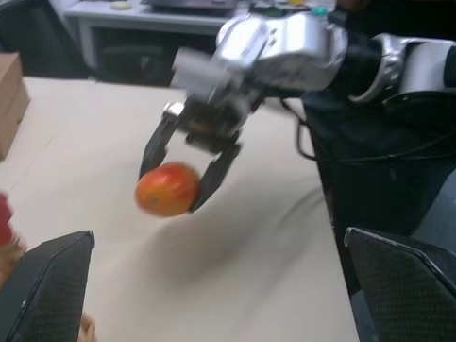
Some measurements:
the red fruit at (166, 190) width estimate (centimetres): 5.7
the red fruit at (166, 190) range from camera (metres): 0.348
